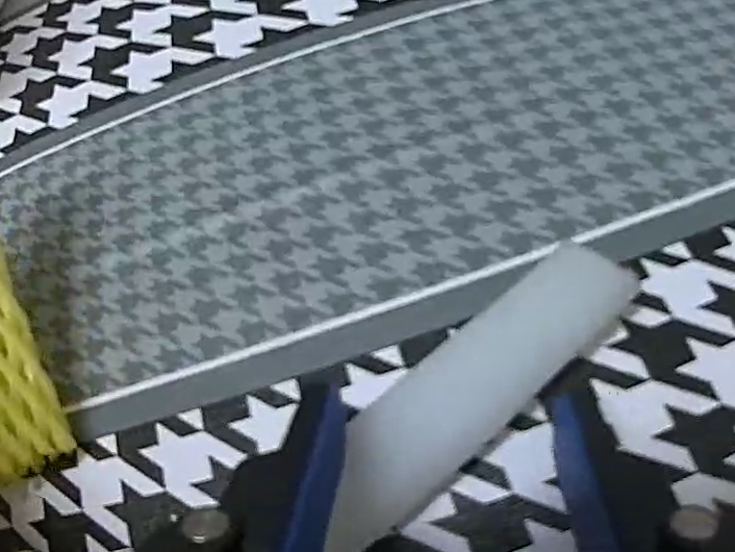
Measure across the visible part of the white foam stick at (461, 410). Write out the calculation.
Actual size ≈ 2.1 cm
Edges: (419, 364), (490, 441)
Size in pixels = sqrt((490 - 419)^2 + (441 - 364)^2) = 105 px
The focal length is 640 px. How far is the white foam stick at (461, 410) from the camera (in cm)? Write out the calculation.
Depth = focal length * actual size / size in pixels = 640 * 2.1 / 105 = 12.8 cm
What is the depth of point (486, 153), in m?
0.173
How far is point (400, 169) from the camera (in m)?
0.172
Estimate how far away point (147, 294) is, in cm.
15.8
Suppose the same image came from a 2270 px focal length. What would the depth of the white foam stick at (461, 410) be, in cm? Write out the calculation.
Depth = focal length * actual size / size in pixels = 2270 * 2.1 / 105 = 45.4 cm
